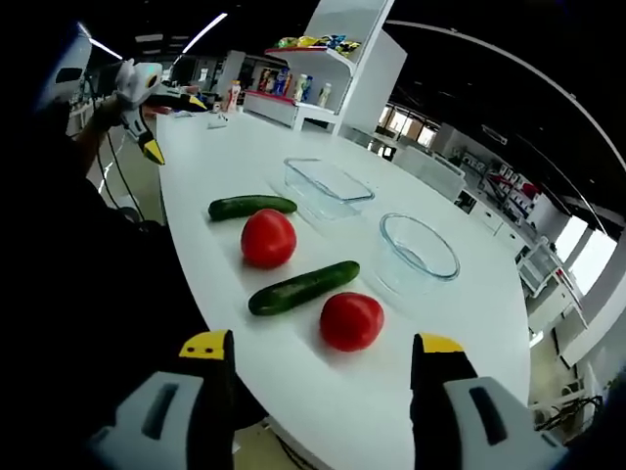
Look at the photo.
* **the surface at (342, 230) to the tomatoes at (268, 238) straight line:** 18.9 cm
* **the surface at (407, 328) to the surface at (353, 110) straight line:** 312.4 cm
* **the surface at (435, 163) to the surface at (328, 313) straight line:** 119.9 cm
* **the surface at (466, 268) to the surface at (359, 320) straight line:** 42.9 cm
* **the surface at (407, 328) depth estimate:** 25.4 cm
